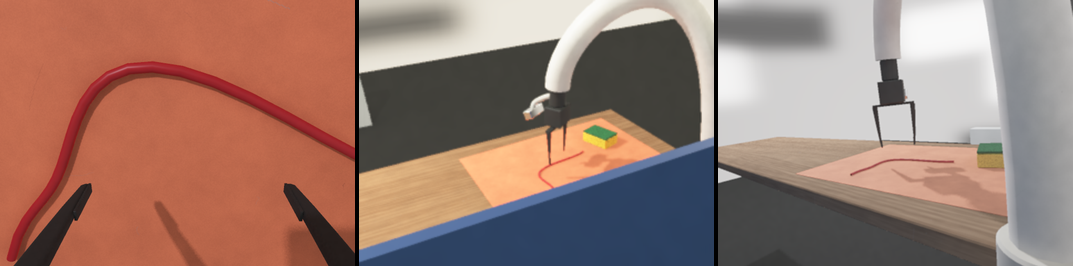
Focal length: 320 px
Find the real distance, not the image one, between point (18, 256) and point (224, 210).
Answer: ~5.4 inches
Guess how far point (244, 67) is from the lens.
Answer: ~6.6 inches
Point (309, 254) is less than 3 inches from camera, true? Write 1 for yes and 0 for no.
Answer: 0
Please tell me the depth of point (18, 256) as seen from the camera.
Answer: ~8.2 inches
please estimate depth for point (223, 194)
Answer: ~7.5 inches
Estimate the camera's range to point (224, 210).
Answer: ~7.7 inches
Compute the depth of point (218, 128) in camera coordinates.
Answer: ~7.0 inches
